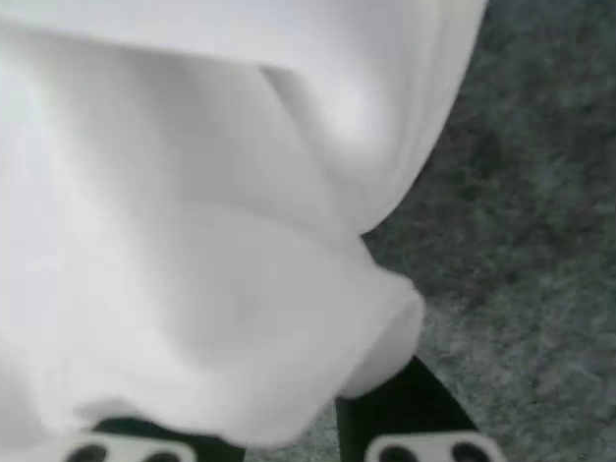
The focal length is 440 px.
distance from camera to point (514, 344), in cm? Format: JSON
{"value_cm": 13.1}
Depth estimate for point (557, 56), please. (Unit: cm) Format: JSON
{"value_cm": 9.2}
Need depth of point (426, 446) from the camera. (Unit: cm) Format: JSON
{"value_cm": 9.6}
Estimate depth: point (462, 306). (Unit: cm) Format: JSON
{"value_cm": 12.5}
Estimate, in the real 3D scene, the distance from point (514, 344) to point (462, 306). (Unit: cm) Format: JSON
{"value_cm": 2.2}
From where this photo was taken, how far away is point (489, 303), in cm? Format: JSON
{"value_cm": 12.4}
